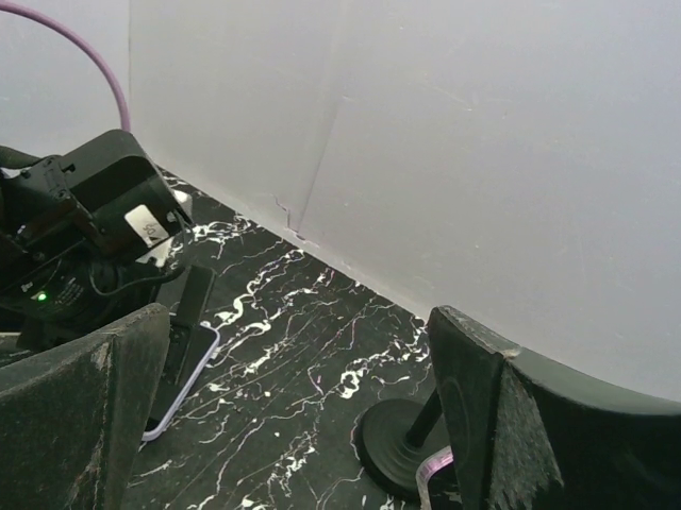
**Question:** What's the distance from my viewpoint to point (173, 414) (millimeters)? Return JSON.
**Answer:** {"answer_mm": 441}

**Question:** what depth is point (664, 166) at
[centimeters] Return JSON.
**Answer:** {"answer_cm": 49.4}

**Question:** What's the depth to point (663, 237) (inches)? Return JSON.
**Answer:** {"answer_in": 20.4}

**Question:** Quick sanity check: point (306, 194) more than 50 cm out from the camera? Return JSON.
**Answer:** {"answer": true}

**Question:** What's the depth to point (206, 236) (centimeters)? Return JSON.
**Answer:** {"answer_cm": 69.0}

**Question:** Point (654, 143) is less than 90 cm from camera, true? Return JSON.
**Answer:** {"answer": true}

